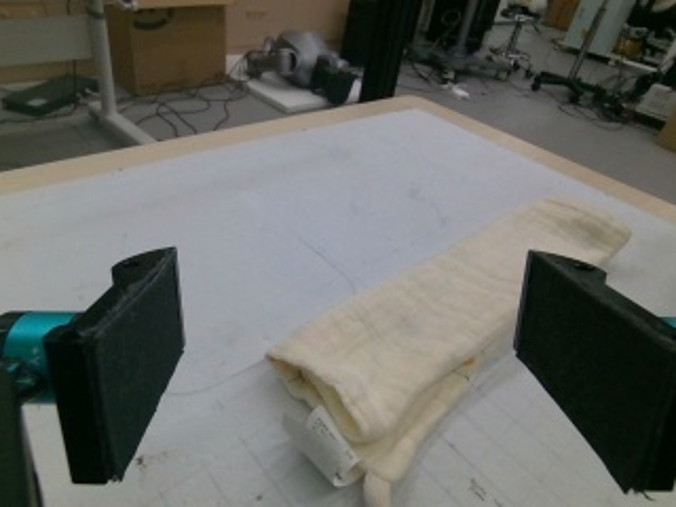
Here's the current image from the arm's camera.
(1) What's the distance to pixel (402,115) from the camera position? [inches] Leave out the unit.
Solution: 23.2
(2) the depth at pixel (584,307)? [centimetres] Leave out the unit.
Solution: 8.3
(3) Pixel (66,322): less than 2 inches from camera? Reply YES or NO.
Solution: NO
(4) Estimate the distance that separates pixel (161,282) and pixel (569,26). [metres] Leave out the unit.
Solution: 4.532
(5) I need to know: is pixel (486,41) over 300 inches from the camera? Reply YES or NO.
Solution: NO
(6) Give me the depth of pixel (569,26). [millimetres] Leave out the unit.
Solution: 3786
